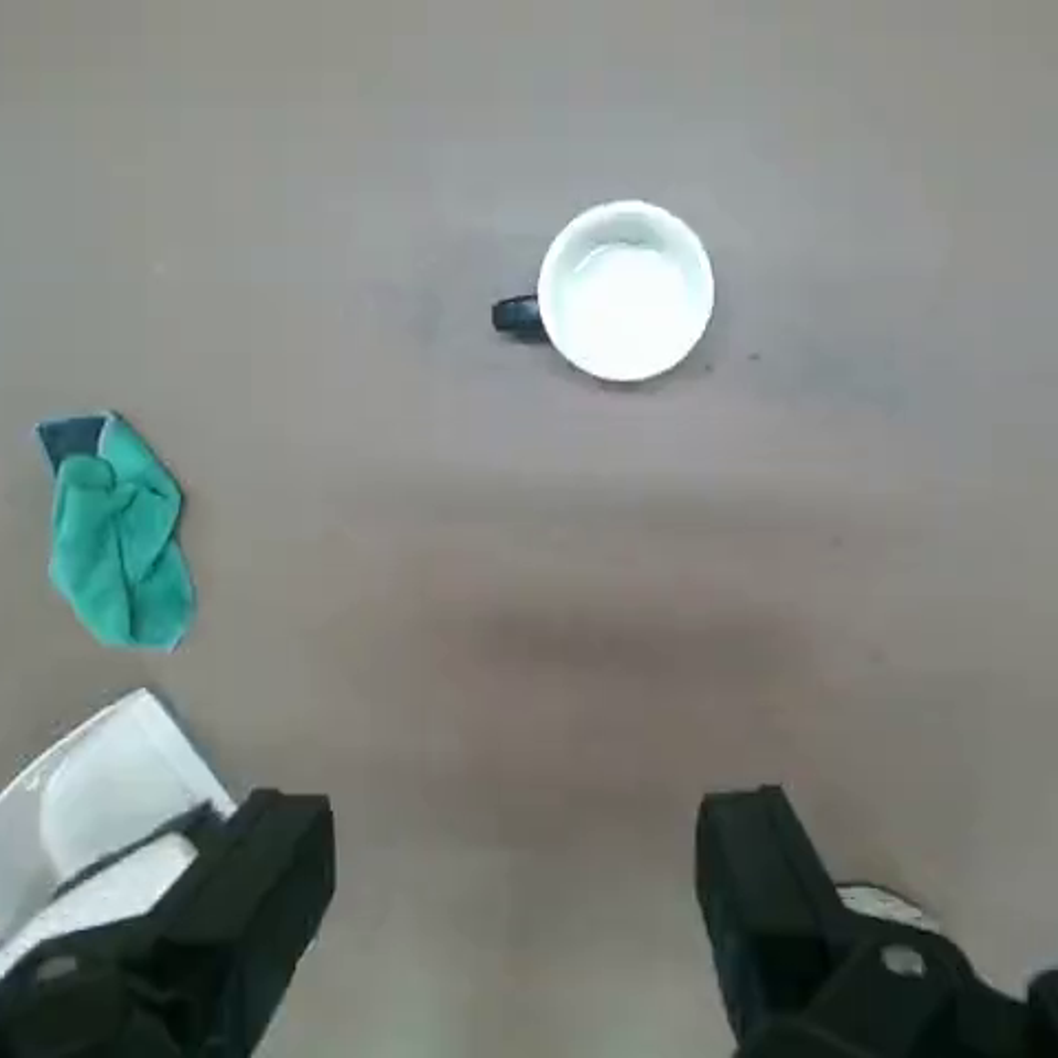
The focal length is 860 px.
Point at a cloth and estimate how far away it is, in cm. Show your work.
Position in the image: (120, 534)
Edges: (103, 415), (129, 647)
Apparent size = sqrt((129 - 103)**2 + (647 - 415)**2) = 233 px
Actual size ~ 15.7 cm
Distance = focal length * actual size / apparent size = 860 * 15.7 / 233 = 57.9 cm
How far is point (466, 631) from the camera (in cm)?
59.7
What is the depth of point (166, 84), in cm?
52.8
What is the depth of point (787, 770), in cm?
61.1
